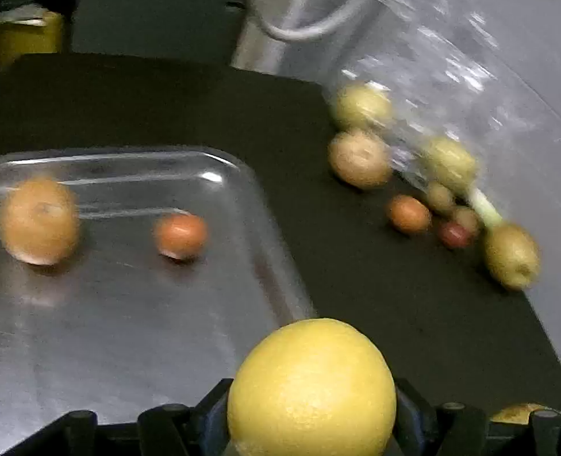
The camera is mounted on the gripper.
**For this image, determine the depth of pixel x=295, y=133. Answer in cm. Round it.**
40 centimeters.

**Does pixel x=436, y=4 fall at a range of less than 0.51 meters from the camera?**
yes

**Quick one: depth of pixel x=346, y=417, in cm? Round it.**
10 centimeters or so.

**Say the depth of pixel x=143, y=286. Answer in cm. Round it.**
Approximately 24 centimeters.

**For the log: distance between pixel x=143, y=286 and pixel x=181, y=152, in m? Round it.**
Around 0.11 meters, point to point.

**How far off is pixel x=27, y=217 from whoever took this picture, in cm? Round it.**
It's roughly 20 centimeters from the lens.

